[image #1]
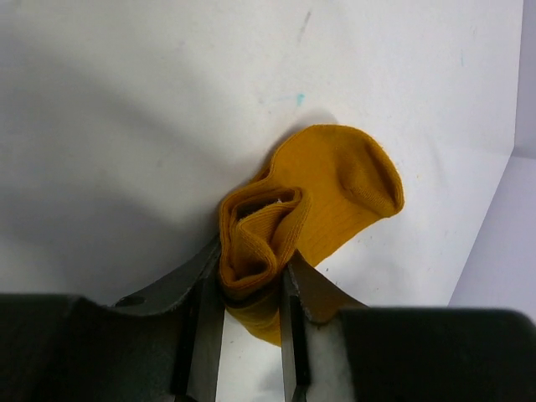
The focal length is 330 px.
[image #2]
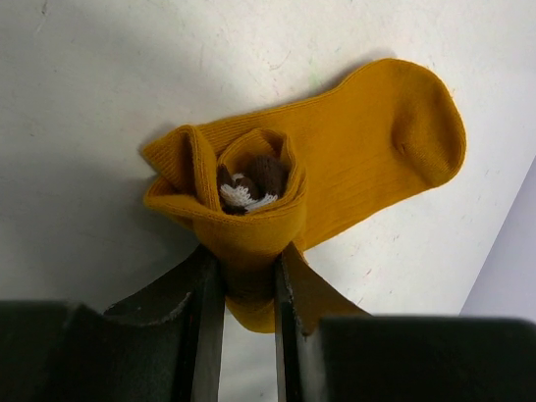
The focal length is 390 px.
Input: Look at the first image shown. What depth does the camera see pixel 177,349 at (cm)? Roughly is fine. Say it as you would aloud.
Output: Six centimetres.
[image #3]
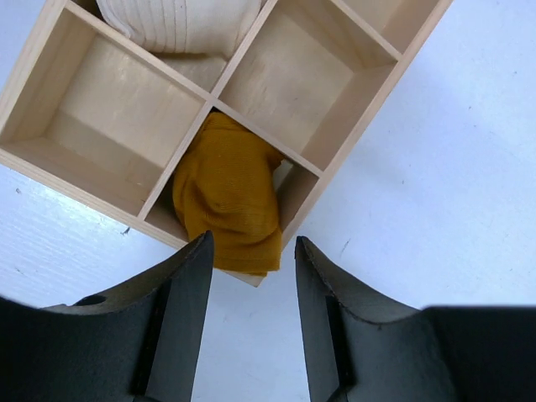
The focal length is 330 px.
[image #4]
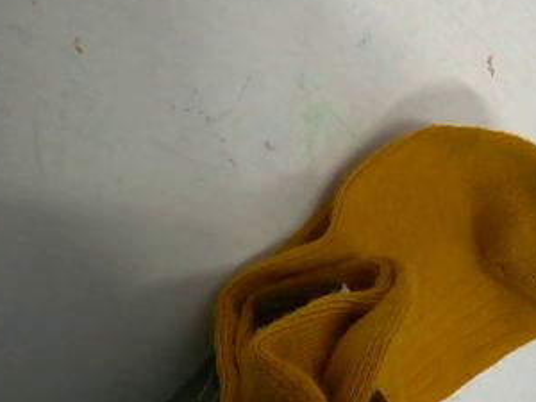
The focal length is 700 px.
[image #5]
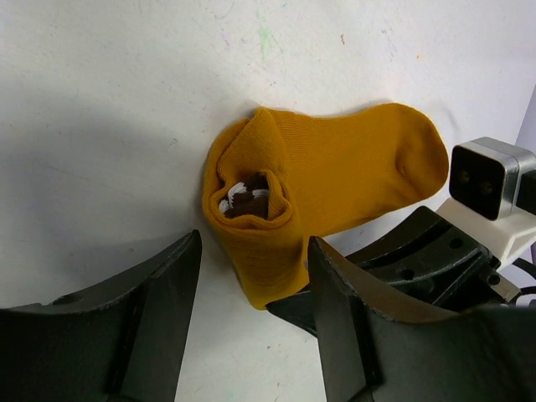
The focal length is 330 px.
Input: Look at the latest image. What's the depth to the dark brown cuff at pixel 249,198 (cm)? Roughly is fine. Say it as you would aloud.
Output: Fifteen centimetres.
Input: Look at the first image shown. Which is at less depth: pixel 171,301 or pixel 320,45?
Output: Pixel 171,301.
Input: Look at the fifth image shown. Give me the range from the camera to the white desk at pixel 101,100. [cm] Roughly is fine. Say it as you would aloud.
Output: Eleven centimetres.
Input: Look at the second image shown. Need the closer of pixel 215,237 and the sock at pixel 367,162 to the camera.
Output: Pixel 215,237.
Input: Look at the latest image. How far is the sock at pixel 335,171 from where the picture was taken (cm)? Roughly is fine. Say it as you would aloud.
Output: Twenty-one centimetres.
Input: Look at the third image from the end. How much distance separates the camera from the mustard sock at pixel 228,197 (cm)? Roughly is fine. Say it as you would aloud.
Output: Seventeen centimetres.
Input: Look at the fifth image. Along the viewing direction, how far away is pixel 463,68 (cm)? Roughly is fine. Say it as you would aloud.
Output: Thirty-four centimetres.
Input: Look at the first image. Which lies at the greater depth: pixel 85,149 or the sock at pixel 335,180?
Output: The sock at pixel 335,180.
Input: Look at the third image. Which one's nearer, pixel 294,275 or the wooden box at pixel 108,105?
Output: The wooden box at pixel 108,105.
